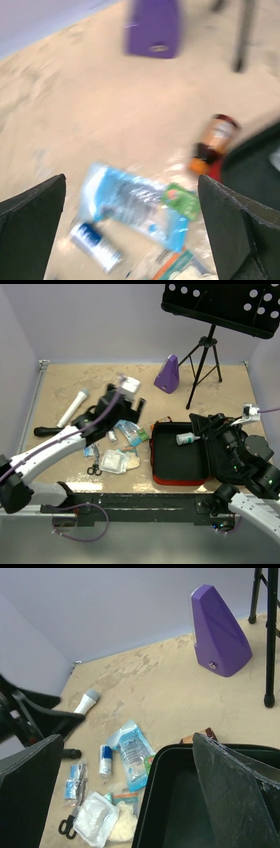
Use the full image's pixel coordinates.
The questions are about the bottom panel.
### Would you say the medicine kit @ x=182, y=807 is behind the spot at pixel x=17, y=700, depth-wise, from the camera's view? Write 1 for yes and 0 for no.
1

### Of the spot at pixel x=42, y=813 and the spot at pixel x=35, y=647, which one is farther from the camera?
the spot at pixel x=35, y=647

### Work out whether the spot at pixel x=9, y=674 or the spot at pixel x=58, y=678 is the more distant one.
the spot at pixel x=58, y=678

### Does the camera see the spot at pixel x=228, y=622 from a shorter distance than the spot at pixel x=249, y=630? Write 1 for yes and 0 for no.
1

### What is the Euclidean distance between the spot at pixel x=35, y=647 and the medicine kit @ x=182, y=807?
around 84.0 centimeters

